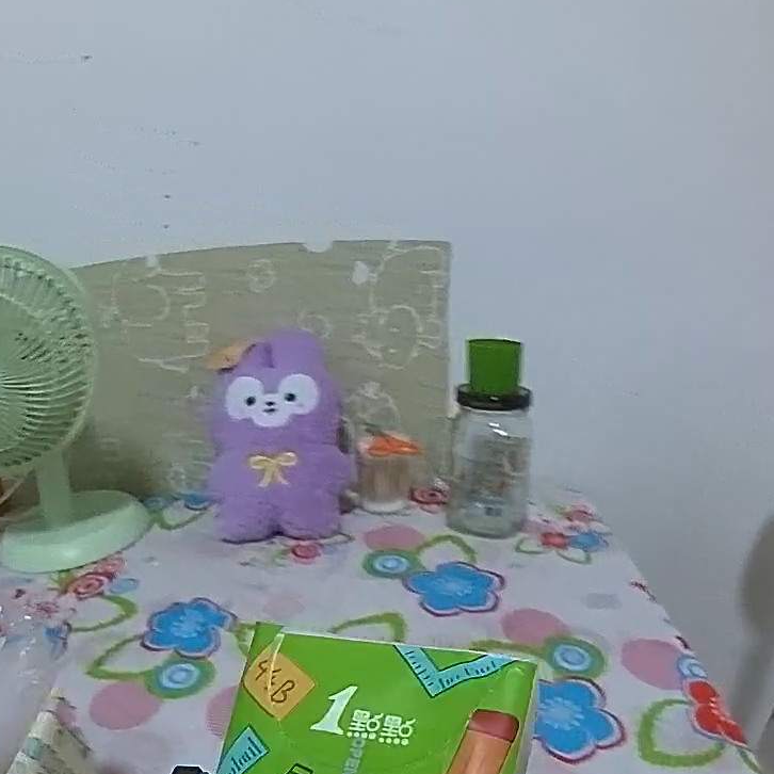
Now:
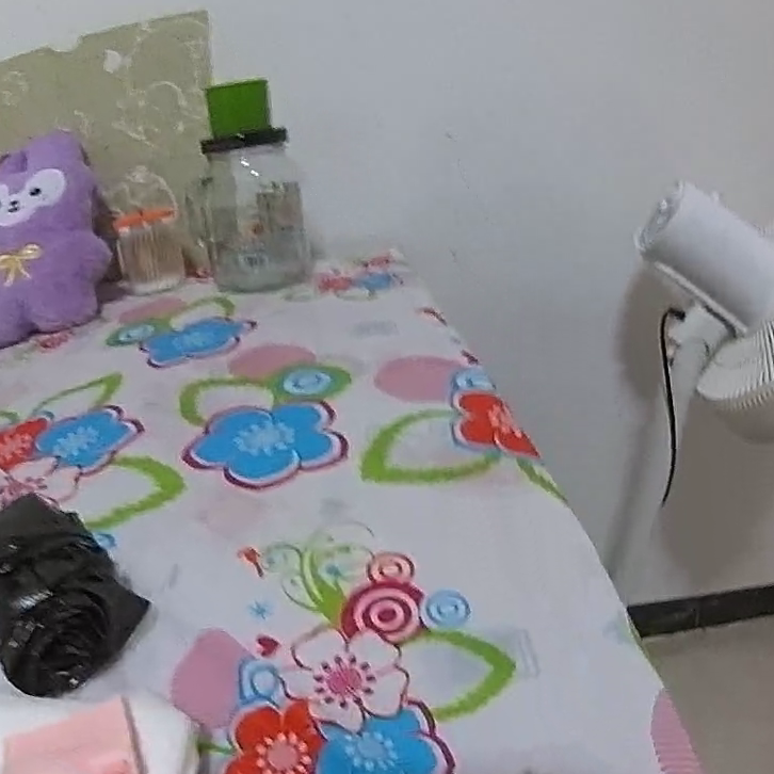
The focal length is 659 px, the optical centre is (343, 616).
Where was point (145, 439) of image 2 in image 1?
hidden
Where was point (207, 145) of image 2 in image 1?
[464, 396]
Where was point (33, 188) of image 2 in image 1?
[288, 392]
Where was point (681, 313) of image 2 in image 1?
out of view
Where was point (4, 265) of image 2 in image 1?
[260, 466]
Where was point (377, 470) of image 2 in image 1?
[650, 753]
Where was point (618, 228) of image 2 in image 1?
[757, 481]
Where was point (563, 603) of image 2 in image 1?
out of view
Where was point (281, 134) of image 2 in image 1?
[527, 398]
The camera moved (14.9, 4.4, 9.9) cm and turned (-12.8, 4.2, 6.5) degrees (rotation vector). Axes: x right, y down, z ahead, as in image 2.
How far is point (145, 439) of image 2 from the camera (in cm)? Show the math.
Match in image 1: hidden, so can't triangulate
Depth by eye ≈ 33.0 cm
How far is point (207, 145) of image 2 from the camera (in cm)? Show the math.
Match in image 1: (464, 396)
Lens distortion: too large to triangulate
Depth by eye ≈ 41.9 cm
